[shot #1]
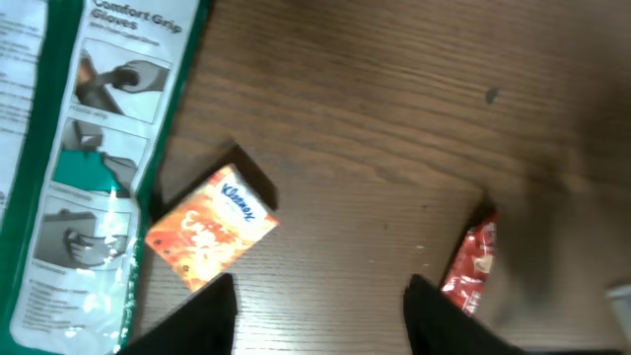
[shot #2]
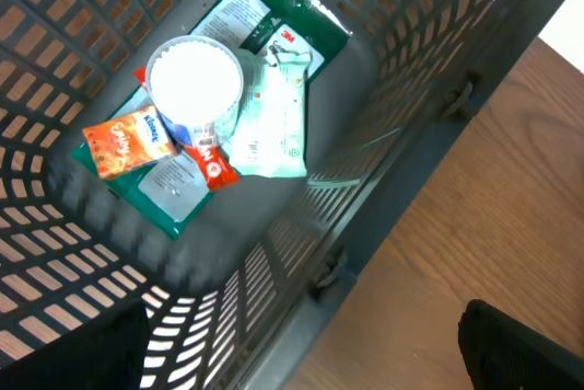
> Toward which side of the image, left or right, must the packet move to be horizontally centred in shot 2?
right
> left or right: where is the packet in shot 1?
left
